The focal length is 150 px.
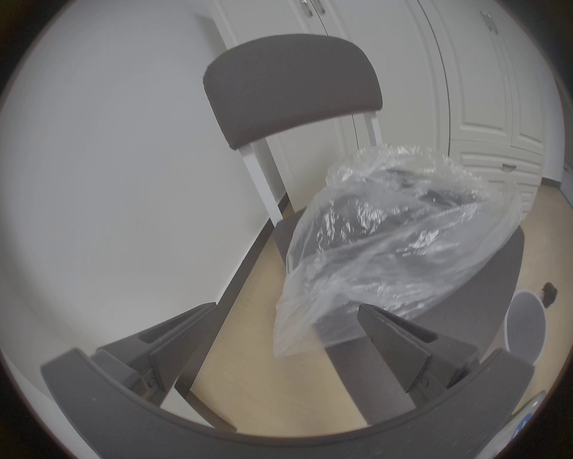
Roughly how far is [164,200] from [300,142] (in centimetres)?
60.0

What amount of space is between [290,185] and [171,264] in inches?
25.90

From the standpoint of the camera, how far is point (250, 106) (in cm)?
21.4

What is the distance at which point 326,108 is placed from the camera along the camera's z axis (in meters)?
0.253

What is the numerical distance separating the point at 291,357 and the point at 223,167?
89.3 centimetres

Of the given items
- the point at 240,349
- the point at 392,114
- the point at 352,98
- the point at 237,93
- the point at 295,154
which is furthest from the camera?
the point at 295,154

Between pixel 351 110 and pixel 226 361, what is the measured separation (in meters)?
0.936

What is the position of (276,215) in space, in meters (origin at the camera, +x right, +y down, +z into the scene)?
(-0.022, -0.035, 0.342)

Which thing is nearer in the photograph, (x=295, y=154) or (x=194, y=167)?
(x=194, y=167)

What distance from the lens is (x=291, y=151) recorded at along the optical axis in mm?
669

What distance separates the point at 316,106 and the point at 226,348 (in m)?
0.874

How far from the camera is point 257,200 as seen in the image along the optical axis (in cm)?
97.2

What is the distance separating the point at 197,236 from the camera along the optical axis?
23.63 inches

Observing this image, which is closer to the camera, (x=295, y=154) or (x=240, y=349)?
(x=240, y=349)

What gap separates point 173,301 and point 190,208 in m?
0.372

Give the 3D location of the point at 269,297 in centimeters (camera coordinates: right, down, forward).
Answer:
(-8.0, 31.5, 70.0)

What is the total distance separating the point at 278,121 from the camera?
241 millimetres

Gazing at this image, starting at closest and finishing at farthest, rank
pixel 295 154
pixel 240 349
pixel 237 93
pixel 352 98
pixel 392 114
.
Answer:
pixel 237 93, pixel 352 98, pixel 392 114, pixel 240 349, pixel 295 154

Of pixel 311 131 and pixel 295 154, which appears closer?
pixel 311 131

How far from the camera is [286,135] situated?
24.54 inches

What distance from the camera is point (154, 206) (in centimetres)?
43.7

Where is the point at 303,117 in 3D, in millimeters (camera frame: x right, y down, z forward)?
(32, -212, 251)

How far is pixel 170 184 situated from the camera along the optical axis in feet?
1.613
